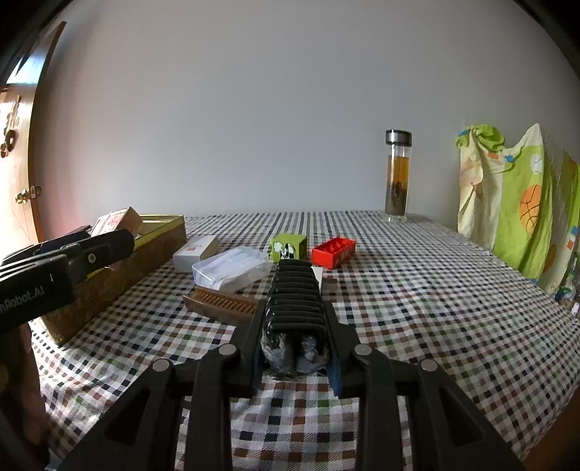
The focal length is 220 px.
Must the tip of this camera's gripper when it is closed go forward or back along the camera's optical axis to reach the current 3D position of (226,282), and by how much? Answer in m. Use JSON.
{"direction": "forward", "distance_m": 0.086}

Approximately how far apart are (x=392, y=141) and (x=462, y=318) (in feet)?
1.350

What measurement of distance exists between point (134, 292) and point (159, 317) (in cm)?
7.2

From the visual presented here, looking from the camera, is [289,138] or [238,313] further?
[289,138]

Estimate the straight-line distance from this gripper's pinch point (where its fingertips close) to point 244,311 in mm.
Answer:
63

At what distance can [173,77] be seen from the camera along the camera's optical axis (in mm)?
420

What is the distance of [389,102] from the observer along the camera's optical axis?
0.459 m

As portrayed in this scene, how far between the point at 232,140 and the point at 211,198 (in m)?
0.166

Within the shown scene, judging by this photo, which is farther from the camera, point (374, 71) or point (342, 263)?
point (374, 71)

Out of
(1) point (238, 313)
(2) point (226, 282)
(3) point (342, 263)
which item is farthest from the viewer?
(3) point (342, 263)

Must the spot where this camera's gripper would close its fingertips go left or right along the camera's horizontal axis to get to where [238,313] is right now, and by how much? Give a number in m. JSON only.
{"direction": "left", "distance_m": 0.045}

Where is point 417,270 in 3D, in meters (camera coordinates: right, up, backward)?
(0.166, -0.029, -0.262)

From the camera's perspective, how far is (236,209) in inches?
22.41

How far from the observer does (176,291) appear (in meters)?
0.225

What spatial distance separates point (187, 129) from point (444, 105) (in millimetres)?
744

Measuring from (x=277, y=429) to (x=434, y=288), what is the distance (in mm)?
220

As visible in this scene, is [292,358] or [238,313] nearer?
[292,358]

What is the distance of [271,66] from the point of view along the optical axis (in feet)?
1.400

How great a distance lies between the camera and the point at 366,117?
18.87 inches

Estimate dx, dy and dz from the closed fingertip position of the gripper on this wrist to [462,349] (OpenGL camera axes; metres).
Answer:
(0.139, -0.047, 0.000)

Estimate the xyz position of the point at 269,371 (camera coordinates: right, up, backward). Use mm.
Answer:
(-9, -49, -80)

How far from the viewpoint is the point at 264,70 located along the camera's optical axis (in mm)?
432

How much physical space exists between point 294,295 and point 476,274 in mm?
299

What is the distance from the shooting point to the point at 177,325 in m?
0.172

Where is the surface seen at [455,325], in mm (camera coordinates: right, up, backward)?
(152, -71, -157)

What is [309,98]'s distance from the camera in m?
0.464

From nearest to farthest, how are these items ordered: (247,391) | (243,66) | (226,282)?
(247,391), (226,282), (243,66)
